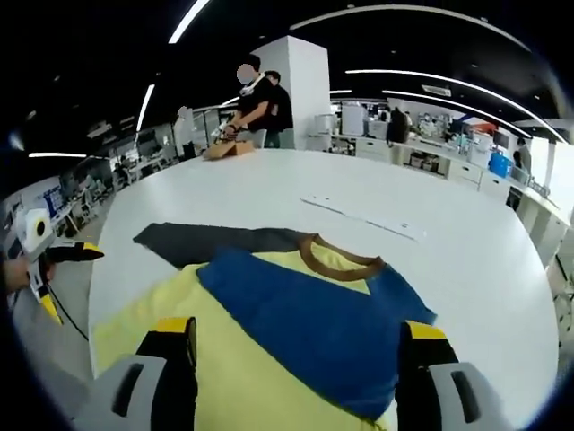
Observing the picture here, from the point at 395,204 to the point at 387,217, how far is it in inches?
3.45

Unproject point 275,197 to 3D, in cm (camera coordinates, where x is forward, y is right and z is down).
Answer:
(49.6, -5.0, -9.2)

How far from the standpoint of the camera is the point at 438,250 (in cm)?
27.8

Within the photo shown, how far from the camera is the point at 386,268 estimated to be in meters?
0.247

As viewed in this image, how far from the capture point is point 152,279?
0.840 feet

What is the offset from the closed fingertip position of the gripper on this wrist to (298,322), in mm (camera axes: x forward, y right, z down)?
(65, -7, 44)

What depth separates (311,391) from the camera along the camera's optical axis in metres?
0.128

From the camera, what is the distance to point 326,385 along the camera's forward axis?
0.131 metres

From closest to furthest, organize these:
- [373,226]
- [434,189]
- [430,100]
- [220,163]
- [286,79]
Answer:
[373,226] < [434,189] < [220,163] < [286,79] < [430,100]

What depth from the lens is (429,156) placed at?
3.386m

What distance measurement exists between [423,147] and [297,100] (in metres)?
1.787

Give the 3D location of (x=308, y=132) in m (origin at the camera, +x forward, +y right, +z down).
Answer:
(2.562, 0.199, -1.502)

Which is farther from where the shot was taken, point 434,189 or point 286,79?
point 286,79

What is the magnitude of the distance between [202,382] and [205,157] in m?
1.459

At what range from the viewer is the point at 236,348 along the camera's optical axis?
0.554 feet

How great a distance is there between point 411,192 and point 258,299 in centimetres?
53.6

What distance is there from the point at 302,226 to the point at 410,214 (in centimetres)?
26.1

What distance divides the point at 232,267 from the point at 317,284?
0.413 ft

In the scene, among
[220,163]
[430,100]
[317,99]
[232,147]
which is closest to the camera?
[220,163]

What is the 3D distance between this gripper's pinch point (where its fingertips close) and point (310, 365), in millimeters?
76

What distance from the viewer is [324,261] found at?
0.896 feet

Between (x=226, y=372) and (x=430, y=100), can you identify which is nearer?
(x=226, y=372)

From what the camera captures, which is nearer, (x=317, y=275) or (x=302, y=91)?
(x=317, y=275)

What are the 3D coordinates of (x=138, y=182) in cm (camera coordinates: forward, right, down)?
(104.6, -118.7, -38.1)

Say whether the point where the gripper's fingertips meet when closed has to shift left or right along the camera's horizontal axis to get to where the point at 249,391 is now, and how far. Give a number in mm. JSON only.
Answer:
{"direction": "left", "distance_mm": 53}

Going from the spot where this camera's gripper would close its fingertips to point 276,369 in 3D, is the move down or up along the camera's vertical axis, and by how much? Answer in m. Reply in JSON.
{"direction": "down", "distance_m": 0.077}

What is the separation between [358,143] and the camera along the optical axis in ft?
6.480
